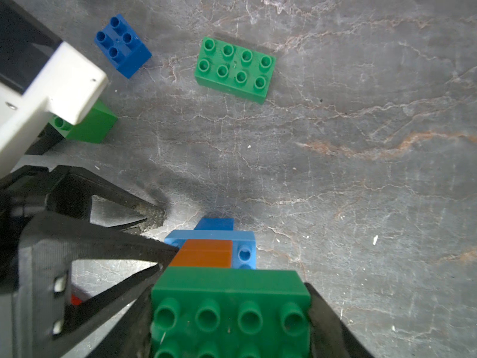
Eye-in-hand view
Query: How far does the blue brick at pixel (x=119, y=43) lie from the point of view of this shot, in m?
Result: About 0.17 m.
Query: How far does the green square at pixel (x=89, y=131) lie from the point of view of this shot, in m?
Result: About 0.18 m.
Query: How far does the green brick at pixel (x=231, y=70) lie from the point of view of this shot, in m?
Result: About 0.17 m.
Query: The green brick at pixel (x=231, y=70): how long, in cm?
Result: About 6 cm.
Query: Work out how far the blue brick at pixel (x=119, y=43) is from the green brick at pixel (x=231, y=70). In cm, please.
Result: About 10 cm.
